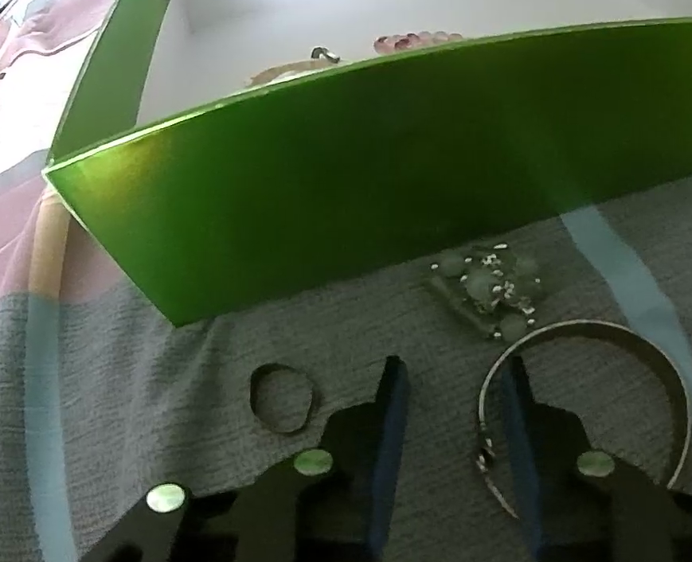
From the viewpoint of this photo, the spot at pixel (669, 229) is 13.8cm away.
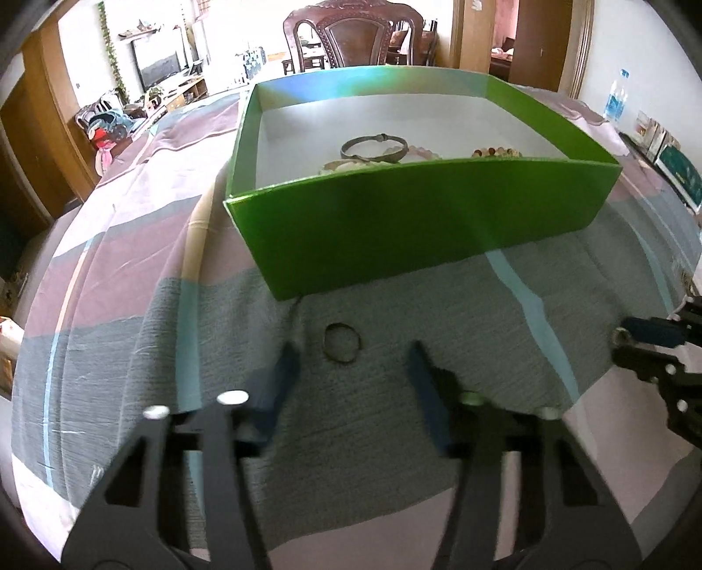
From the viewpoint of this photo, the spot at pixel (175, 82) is 263.3cm away.
